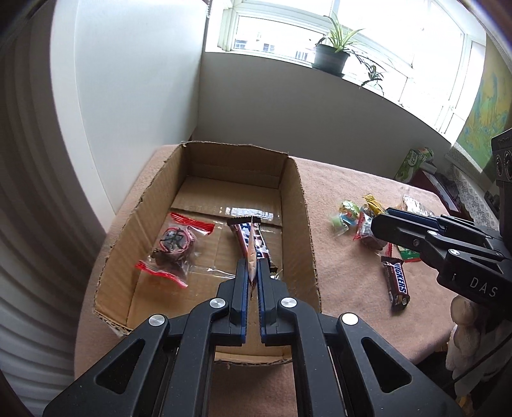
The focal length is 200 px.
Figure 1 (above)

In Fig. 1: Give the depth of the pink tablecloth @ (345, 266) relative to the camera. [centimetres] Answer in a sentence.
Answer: Relative to the camera, the pink tablecloth @ (345, 266) sits at a depth of 22.9 cm.
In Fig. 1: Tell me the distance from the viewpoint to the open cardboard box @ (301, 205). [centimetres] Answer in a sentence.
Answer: The z-distance from the camera to the open cardboard box @ (301, 205) is 21.0 cm.
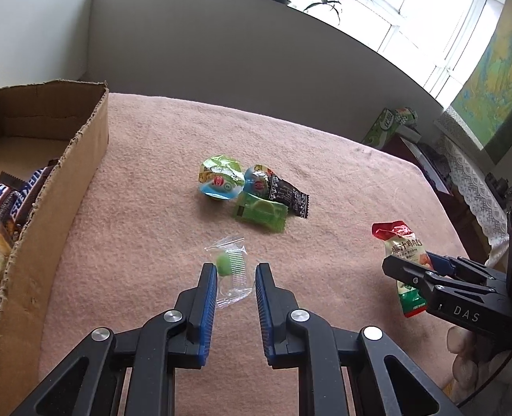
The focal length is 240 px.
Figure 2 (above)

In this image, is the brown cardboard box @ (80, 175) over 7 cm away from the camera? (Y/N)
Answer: Y
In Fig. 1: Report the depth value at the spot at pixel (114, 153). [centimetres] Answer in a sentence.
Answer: The spot at pixel (114, 153) is at a depth of 21.5 cm.
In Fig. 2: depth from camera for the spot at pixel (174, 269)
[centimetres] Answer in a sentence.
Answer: The camera sees the spot at pixel (174, 269) at a depth of 15.0 cm.
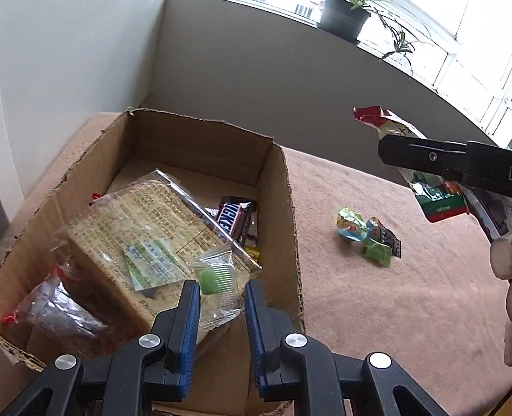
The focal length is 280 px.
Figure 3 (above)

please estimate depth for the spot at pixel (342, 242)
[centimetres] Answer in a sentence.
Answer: The spot at pixel (342, 242) lies at roughly 30.4 cm from the camera.
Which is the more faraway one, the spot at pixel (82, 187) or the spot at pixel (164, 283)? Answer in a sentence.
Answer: Comparing the spot at pixel (82, 187) with the spot at pixel (164, 283), the object at greater depth is the spot at pixel (82, 187).
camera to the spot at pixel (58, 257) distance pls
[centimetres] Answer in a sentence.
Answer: Seen from the camera, the spot at pixel (58, 257) lies at a depth of 15.0 cm.
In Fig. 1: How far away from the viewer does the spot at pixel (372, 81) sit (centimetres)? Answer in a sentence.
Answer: The estimated depth of the spot at pixel (372, 81) from the camera is 46.3 cm.
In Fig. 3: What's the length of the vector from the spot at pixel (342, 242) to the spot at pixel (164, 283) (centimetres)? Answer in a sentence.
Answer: Measured point to point, the spot at pixel (342, 242) and the spot at pixel (164, 283) are 21.9 cm apart.
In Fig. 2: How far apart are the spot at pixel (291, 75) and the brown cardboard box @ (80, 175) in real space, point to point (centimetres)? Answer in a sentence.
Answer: The direct distance between the spot at pixel (291, 75) and the brown cardboard box @ (80, 175) works out to 73.5 cm.
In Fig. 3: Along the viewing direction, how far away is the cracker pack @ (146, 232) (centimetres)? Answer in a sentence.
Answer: The camera depth at the cracker pack @ (146, 232) is 15.3 cm.
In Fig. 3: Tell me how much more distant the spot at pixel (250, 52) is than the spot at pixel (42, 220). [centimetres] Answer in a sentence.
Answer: Compared with the spot at pixel (42, 220), the spot at pixel (250, 52) is farther from the lens by 54.2 cm.
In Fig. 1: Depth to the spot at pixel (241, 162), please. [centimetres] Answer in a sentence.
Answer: The depth of the spot at pixel (241, 162) is 28.7 cm.
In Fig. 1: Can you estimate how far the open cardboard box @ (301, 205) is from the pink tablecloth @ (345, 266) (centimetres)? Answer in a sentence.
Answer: The real-world distance between the pink tablecloth @ (345, 266) and the open cardboard box @ (301, 205) is approximately 10.6 cm.
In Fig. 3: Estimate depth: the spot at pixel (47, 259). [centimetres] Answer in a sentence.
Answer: By my estimate, the spot at pixel (47, 259) is 14.5 cm from the camera.
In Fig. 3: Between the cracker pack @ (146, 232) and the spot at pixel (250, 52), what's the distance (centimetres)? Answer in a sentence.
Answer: The cracker pack @ (146, 232) and the spot at pixel (250, 52) sit about 69.0 cm from each other.
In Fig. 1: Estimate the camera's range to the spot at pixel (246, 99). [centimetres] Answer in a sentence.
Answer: The spot at pixel (246, 99) is at a depth of 67.0 cm.
